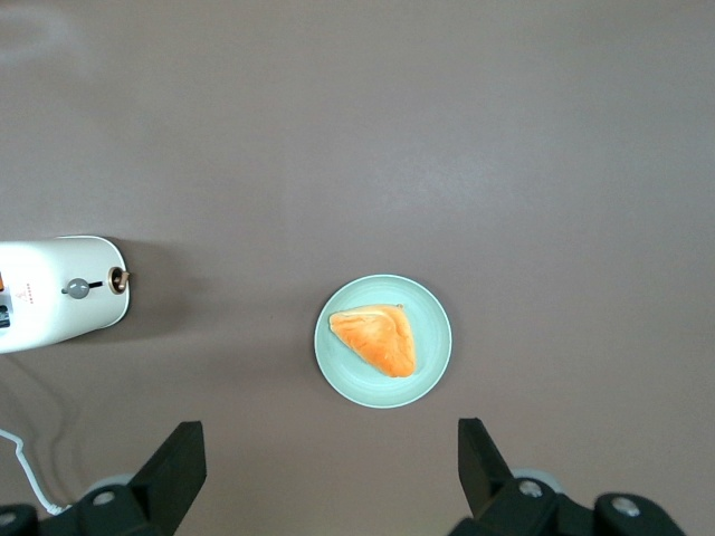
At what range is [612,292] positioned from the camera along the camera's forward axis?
63.9 cm

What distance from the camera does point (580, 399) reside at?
653mm

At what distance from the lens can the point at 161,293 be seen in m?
0.642

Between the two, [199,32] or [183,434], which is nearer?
[183,434]

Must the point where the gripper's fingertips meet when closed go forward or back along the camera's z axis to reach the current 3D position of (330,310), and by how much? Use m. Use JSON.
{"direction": "forward", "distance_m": 0.477}

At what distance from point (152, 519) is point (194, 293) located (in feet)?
1.881

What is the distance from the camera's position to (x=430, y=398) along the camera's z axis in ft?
2.145

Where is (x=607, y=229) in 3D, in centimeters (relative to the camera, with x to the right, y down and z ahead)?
(36.2, -5.8, 63.2)

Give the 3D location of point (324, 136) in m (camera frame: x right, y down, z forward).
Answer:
(-0.055, -0.191, 0.622)

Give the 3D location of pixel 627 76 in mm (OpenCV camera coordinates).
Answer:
(381, -278, 614)

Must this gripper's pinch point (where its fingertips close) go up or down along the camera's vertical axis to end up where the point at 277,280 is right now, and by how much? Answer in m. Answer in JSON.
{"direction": "up", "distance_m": 0.036}

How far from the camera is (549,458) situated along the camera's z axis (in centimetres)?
66.2

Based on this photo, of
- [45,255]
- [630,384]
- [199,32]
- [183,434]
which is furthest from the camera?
[630,384]

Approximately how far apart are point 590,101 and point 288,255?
19.37 inches

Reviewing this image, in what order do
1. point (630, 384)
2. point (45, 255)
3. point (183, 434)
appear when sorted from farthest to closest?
point (630, 384), point (45, 255), point (183, 434)

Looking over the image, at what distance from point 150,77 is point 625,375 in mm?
833

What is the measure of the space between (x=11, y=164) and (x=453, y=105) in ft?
2.140

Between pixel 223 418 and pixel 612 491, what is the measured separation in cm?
61.6

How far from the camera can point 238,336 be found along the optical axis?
0.647 m

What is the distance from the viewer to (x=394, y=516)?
2.200ft

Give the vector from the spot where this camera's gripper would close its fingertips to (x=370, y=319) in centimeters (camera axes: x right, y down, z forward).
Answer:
(2.1, 1.9, 45.3)

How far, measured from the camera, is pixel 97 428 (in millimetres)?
661

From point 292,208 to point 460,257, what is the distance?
0.258 m

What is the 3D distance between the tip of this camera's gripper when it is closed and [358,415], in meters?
0.530

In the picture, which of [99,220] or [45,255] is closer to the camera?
[45,255]

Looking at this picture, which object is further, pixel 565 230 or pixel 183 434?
pixel 565 230

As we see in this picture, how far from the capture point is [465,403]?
654 mm
